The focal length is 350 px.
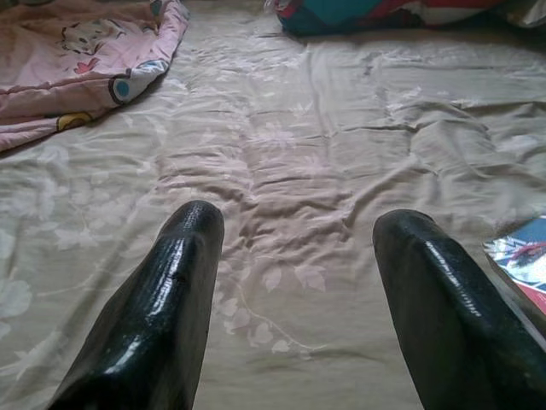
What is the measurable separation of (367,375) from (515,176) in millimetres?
391

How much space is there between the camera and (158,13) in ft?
3.293

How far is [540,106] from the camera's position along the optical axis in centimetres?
65.6

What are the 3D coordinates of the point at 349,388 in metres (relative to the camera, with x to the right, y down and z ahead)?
(0.065, 0.157, 0.294)

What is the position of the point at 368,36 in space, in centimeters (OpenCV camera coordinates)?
(26.1, -46.7, 94.8)

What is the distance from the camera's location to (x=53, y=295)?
1.193ft

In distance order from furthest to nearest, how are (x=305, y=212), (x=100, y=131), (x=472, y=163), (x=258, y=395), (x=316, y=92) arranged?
1. (x=316, y=92)
2. (x=100, y=131)
3. (x=472, y=163)
4. (x=305, y=212)
5. (x=258, y=395)

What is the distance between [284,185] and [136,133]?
29.8 cm

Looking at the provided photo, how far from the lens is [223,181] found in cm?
50.8

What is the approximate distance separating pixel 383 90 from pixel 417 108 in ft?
0.305

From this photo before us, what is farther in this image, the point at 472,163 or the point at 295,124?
the point at 295,124

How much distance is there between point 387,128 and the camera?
2.007 ft

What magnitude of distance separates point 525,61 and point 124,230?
0.948 metres

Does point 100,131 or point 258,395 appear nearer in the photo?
point 258,395

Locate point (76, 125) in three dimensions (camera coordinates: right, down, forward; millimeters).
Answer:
(-358, -143, 621)

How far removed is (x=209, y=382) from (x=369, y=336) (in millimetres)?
153

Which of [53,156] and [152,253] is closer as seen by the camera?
[152,253]

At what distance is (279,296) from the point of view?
0.362 meters

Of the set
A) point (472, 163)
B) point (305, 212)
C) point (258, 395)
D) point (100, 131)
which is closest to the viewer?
point (258, 395)

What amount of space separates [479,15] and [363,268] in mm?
950

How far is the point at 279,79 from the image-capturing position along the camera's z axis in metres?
0.774

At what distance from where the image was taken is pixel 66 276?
38.2 cm

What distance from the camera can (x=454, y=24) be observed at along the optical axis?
96.5 centimetres
